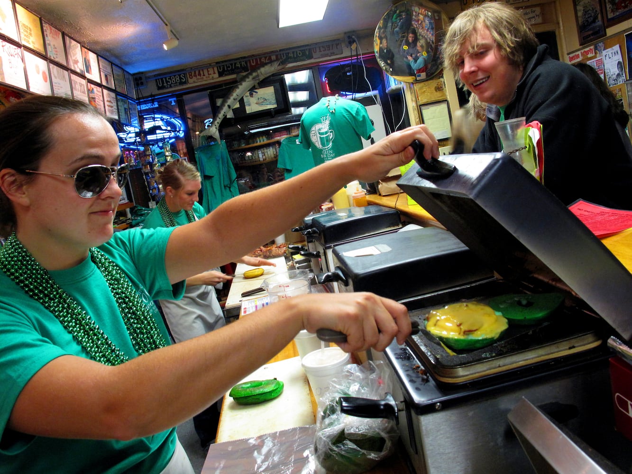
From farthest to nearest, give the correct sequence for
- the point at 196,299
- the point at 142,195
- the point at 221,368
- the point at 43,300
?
the point at 142,195 > the point at 196,299 > the point at 43,300 > the point at 221,368

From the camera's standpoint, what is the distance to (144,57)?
6.02 metres

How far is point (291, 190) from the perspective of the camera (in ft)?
4.25

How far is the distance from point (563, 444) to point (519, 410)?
12 centimetres

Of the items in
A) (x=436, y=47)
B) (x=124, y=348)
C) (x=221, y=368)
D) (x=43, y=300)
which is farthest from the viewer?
(x=436, y=47)

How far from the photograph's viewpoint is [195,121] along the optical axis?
724cm

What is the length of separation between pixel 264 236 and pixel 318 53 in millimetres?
6251

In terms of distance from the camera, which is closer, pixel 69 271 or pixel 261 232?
pixel 69 271

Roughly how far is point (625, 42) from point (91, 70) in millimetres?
5961

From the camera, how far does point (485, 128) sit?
2.28m

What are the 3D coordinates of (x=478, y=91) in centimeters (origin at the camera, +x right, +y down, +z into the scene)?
(80, -72, 206)

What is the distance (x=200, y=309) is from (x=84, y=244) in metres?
2.53

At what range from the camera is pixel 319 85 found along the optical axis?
7027 mm

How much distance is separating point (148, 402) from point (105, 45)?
5.80 meters

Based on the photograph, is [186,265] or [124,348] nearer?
[124,348]

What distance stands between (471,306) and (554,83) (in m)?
1.13

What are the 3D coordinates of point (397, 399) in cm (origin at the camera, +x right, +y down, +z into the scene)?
(20, 40, 102)

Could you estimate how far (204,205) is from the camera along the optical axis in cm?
684

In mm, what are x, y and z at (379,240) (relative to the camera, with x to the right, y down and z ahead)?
(260, 15, 1718)

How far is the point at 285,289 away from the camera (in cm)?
186

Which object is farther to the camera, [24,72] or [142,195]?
[142,195]

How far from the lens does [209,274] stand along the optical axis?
3.47 meters

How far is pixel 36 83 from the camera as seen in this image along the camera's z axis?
3.73m
